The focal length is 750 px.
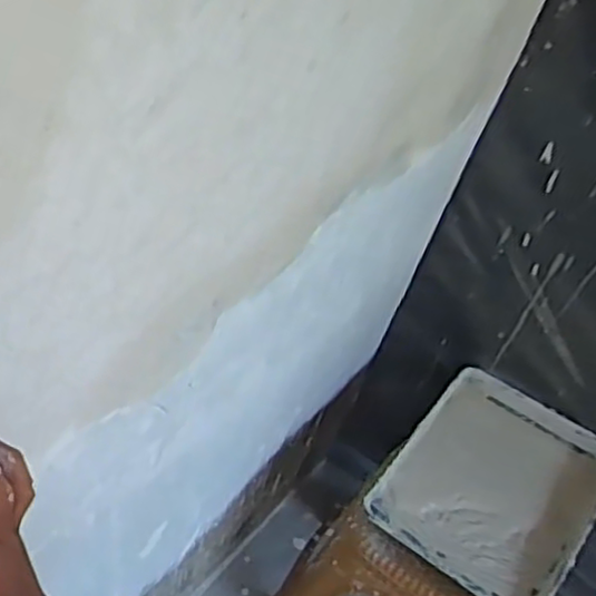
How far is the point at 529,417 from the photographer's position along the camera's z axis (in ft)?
4.149

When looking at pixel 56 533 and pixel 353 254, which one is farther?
pixel 353 254

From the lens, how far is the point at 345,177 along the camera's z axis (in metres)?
0.734

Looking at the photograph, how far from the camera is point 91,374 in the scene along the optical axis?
20.69 inches

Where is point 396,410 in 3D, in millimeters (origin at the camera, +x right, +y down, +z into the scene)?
(164, 205, 1365)

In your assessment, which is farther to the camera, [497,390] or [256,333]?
[497,390]

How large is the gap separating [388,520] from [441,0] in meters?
0.709

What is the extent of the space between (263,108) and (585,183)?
61.7 cm

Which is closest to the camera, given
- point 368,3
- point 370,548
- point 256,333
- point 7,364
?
point 7,364

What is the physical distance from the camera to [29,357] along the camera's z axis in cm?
44.4

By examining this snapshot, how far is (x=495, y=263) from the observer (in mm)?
1162

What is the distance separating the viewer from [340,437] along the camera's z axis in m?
1.633

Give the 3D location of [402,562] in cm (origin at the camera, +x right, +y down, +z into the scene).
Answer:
(14.5, 38.3, 109.0)

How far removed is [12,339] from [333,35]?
30.4 centimetres

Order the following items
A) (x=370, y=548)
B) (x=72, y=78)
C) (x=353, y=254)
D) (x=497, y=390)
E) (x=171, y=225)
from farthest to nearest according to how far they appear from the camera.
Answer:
(x=497, y=390)
(x=370, y=548)
(x=353, y=254)
(x=171, y=225)
(x=72, y=78)

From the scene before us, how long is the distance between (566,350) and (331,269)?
0.472 meters

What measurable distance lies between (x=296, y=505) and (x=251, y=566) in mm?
169

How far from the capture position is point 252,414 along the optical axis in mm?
956

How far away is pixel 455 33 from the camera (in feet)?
2.446

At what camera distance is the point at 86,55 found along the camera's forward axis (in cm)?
35.2

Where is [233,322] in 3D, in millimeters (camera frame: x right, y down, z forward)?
(-63, 25, 701)

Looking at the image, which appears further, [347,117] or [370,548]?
[370,548]
